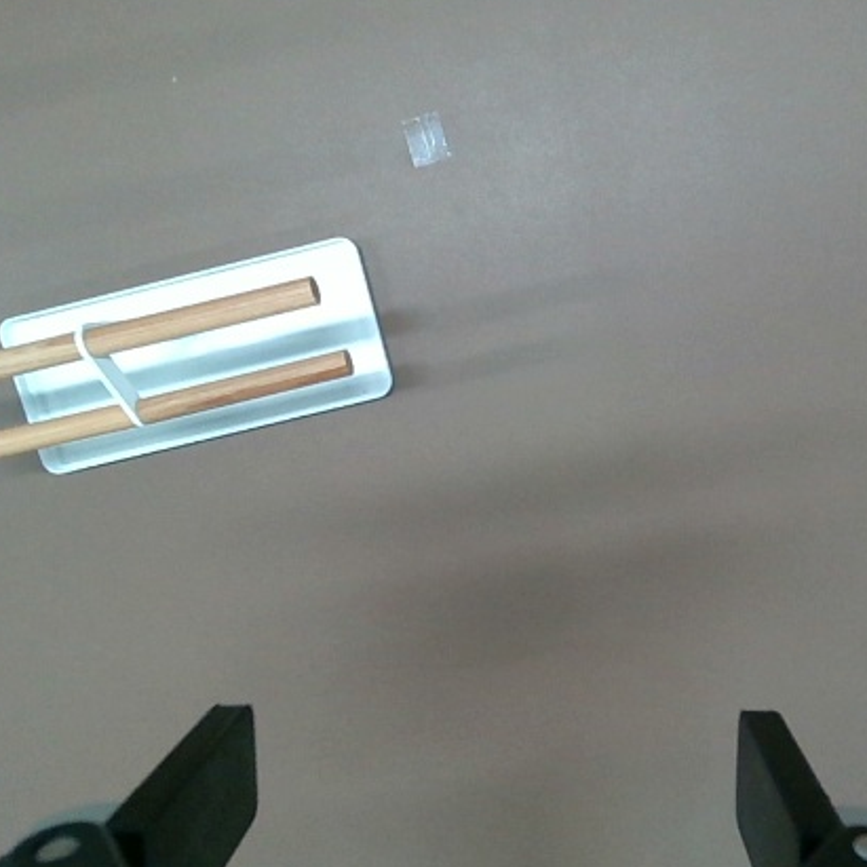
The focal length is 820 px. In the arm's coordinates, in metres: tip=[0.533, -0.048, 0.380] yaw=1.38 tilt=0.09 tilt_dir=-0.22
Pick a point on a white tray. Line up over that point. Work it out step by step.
White tray: pixel (340, 323)
Going straight down, the gripper lands at: (537, 405)
Gap right in the picture ≈ -0.126 m
Gap up in the picture ≈ 0.057 m
Picture right, in the arm's axes = (cos(yaw), sin(yaw)) = (cos(1.38), sin(1.38)) = (0.190, 0.982)
Picture up, in the arm's axes = (-sin(yaw), cos(yaw)) = (-0.982, 0.190)
Move = gap right · picture right + gap up · picture up = -0.126 · (0.190, 0.982) + 0.057 · (-0.982, 0.190) = (-0.080, -0.113) m
Target = tip + move = (0.533, -0.048) + (-0.080, -0.113) = (0.453, -0.161) m
Distance to move = √((-0.080)² + (-0.113)²) = 0.138 m
Lined up before the move (within 0.02 m)? 0.138 ≥ 0.02, so no
